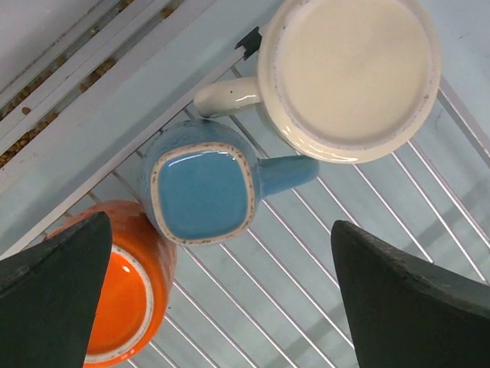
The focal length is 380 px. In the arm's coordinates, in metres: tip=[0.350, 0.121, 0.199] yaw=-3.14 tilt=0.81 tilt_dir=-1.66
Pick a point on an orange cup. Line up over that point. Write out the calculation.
Orange cup: at (133, 303)
Going straight down, the gripper lands at: (212, 214)
Offset right in the picture ~ -0.043 m
Offset up in the picture ~ -0.052 m
Picture right, in the arm's axes = (cos(yaw), sin(yaw)) = (cos(-3.14), sin(-3.14)) = (-1.000, -0.002)
Picture up, in the arm's axes = (-sin(yaw), cos(yaw)) = (0.002, -1.000)
Move = offset right * picture right + offset up * picture up = -0.043 * (-1.000, -0.002) + (-0.052) * (0.002, -1.000) = (0.043, 0.052) m
Target = tip + move = (0.350, 0.121) + (0.043, 0.052) = (0.393, 0.173) m
Length of the move = sqrt(0.043**2 + 0.052**2) = 0.067 m
Lined up to begin with (within 0.02 m)? 0.067 >= 0.02, so no
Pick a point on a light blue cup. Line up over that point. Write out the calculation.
Light blue cup: at (206, 180)
Going straight down, the gripper lands at: (212, 214)
Offset right in the picture ~ -0.003 m
Offset up in the picture ~ 0.016 m
Picture right, in the arm's axes = (cos(yaw), sin(yaw)) = (cos(-3.14), sin(-3.14)) = (-1.000, -0.002)
Picture up, in the arm's axes = (-sin(yaw), cos(yaw)) = (0.002, -1.000)
Move = offset right * picture right + offset up * picture up = -0.003 * (-1.000, -0.002) + 0.016 * (0.002, -1.000) = (0.003, -0.016) m
Target = tip + move = (0.350, 0.121) + (0.003, -0.016) = (0.353, 0.105) m
Length of the move = sqrt(0.003**2 + (-0.016)**2) = 0.016 m
Lined up to begin with (within 0.02 m)? 0.016 < 0.02, so yes
